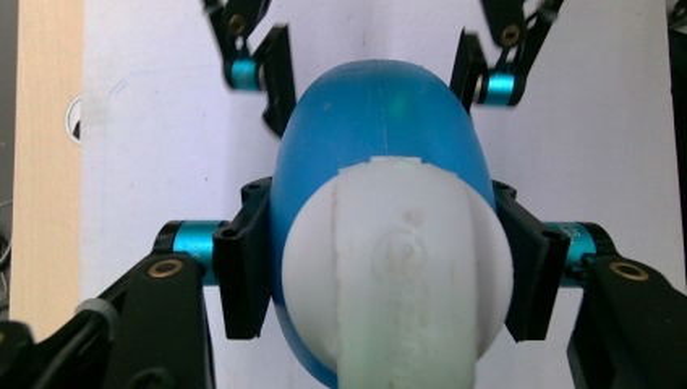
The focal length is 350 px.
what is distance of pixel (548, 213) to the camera 27.5 centimetres
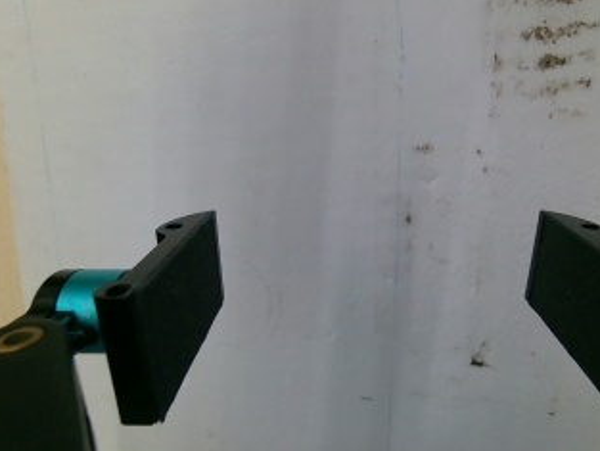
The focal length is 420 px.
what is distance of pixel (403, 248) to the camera 18.7 centimetres
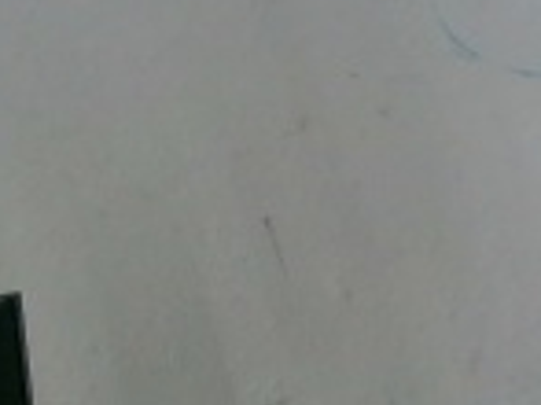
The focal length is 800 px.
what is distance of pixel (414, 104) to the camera 21.2 centimetres
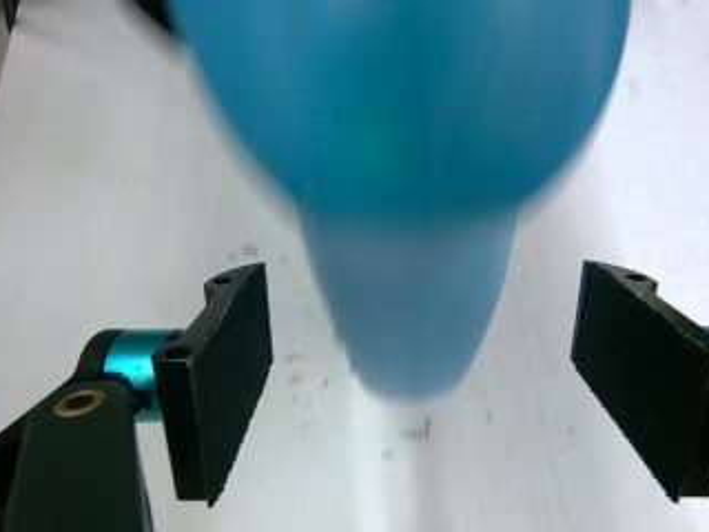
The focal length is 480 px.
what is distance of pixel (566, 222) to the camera 26.7 centimetres
